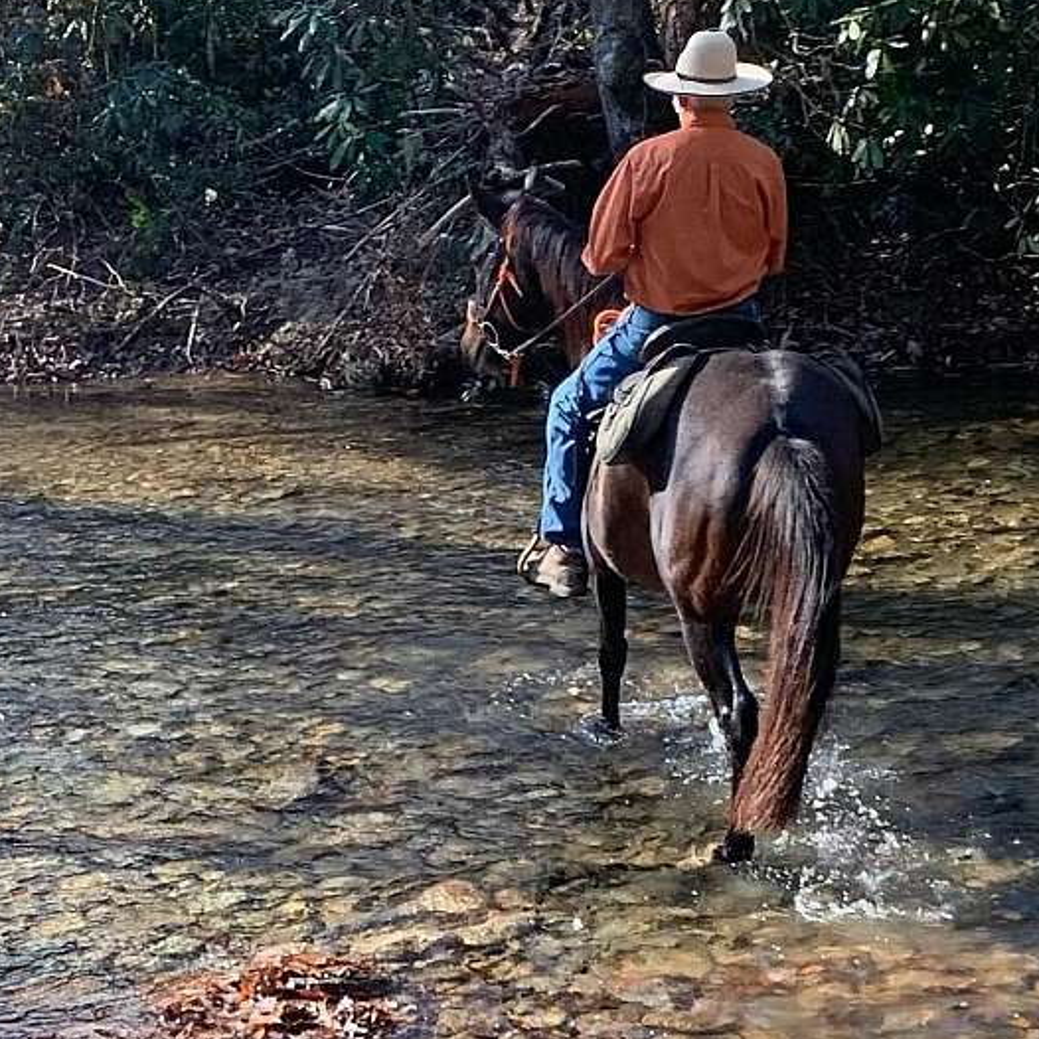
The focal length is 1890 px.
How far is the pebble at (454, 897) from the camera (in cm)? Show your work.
Edge pixels: (415, 900), (486, 898)
Actual size ≈ 22.8 cm
Apparent size = √((486 - 415)² + (900 - 898)²) = 71 px
Distance = focal length · actual size / apparent size = 1890 · 22.8 / 71 = 606.9 cm
